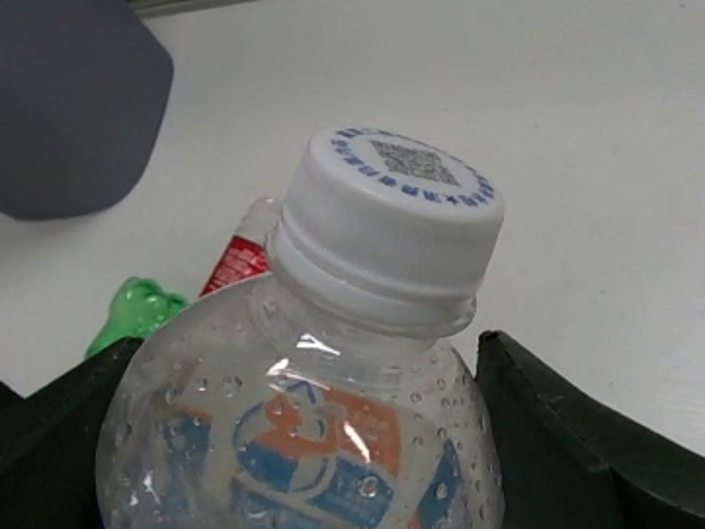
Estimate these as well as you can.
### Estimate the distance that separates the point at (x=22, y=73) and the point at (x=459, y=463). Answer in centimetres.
~56.8cm

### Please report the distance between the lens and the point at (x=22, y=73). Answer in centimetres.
~58.1cm

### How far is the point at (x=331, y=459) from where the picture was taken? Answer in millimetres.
~101mm

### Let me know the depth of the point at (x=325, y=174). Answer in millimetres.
~103mm

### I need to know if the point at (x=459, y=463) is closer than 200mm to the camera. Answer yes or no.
Yes

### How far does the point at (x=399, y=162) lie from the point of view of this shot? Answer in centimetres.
~11.2cm

